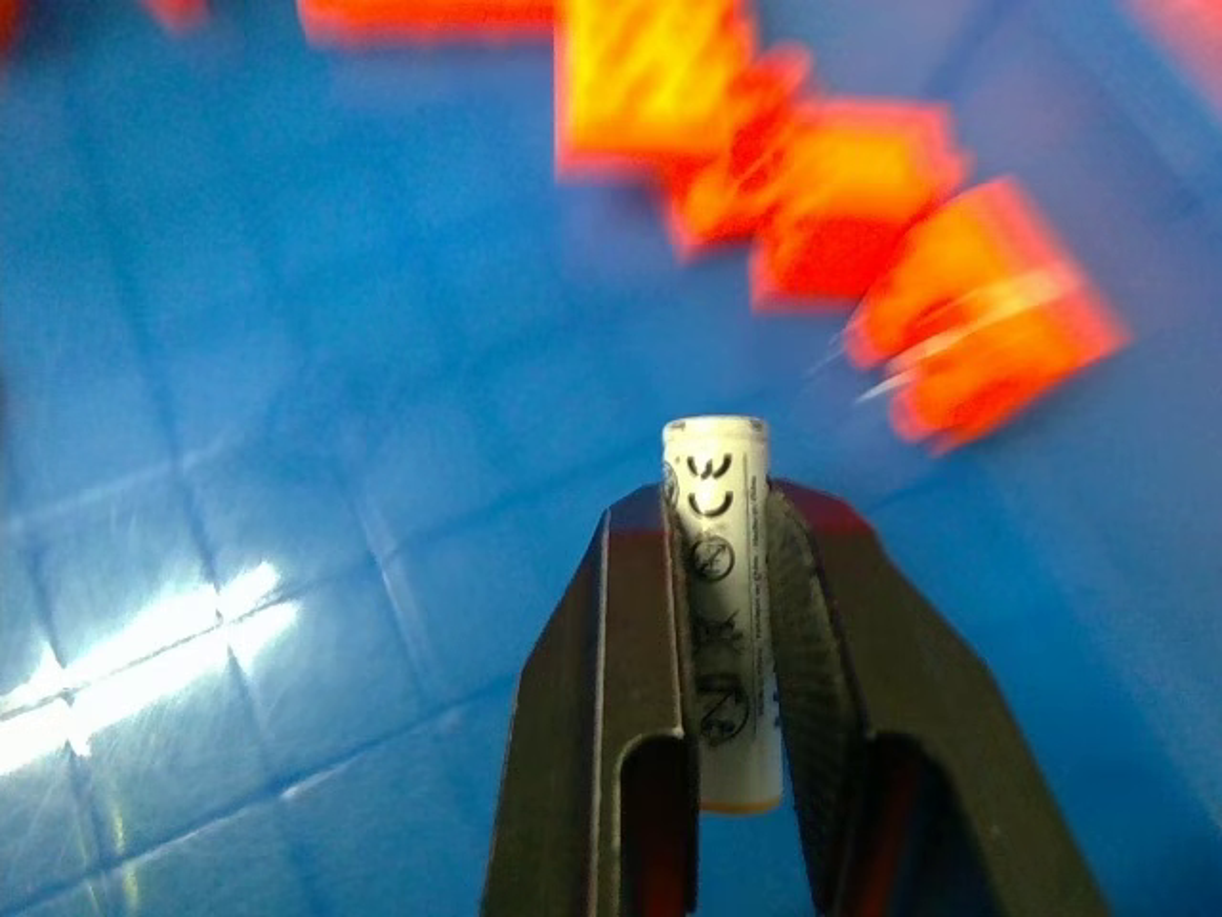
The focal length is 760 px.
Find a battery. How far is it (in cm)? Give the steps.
Location: (720, 595)
Opposite edges: (713, 418), (732, 813)
Span in the image = √((732 - 713)² + (813 - 418)²) = 395 px
Physical span ≈ 4.8 cm
Depth = focal length · physical span / span in the image = 760 · 4.8 / 395 = 9.2 cm
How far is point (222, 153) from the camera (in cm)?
15.7
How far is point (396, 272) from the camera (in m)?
0.150
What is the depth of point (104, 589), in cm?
12.4
